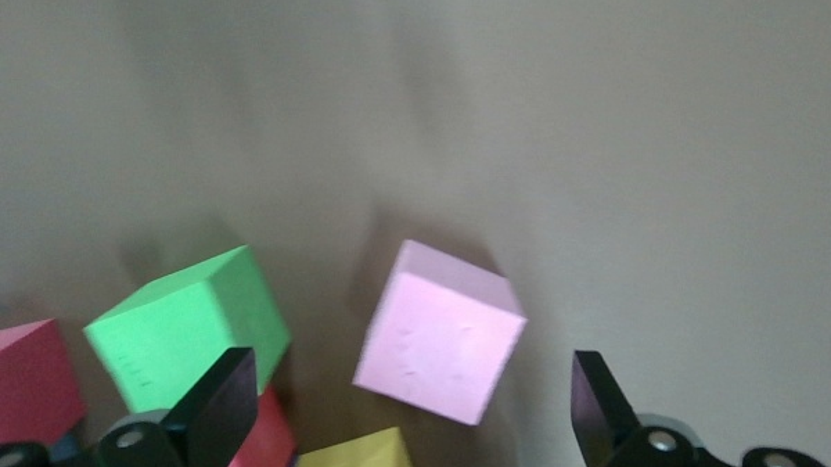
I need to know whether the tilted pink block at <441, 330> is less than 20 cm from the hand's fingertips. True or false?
true

